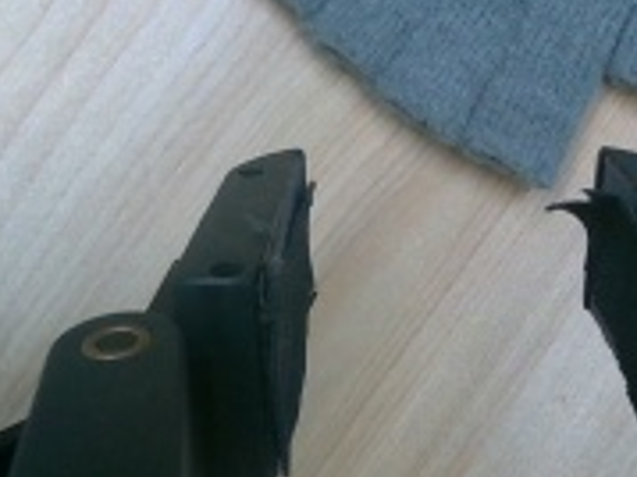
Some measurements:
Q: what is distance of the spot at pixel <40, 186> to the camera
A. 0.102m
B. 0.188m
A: B
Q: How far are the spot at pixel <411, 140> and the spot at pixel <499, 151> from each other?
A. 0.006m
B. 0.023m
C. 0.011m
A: B
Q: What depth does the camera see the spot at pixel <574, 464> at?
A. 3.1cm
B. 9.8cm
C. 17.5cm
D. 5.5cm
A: C
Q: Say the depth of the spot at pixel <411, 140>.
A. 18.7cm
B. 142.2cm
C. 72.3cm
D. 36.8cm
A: A
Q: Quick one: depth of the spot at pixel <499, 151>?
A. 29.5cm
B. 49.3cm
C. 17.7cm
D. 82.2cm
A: C
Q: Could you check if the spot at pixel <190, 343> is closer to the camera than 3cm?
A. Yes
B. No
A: B
